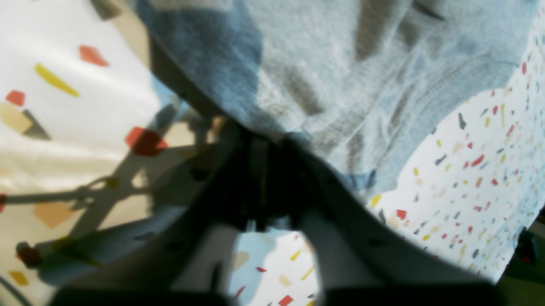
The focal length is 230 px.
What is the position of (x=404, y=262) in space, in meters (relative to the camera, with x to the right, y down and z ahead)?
(0.029, 0.024, 0.050)

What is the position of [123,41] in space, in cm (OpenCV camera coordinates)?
(-5.0, -3.7, 7.7)

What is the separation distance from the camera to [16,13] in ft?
0.201

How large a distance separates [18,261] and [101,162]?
1.93 inches

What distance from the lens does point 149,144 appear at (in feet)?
0.305

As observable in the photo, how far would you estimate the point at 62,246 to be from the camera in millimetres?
91

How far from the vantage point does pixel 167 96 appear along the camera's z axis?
0.090 metres

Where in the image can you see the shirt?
[341,77]

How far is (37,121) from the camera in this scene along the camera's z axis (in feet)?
0.240

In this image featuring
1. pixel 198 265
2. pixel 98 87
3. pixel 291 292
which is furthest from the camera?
pixel 291 292

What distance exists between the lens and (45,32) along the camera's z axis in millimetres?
66

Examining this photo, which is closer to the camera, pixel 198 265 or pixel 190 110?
pixel 198 265

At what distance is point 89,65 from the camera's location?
7.4 cm

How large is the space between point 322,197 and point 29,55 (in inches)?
3.80

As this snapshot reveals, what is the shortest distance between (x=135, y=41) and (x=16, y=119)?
0.043 metres

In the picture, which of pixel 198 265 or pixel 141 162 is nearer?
pixel 198 265

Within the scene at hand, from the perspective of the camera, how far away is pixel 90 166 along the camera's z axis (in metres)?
0.085

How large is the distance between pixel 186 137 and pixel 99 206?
0.142ft
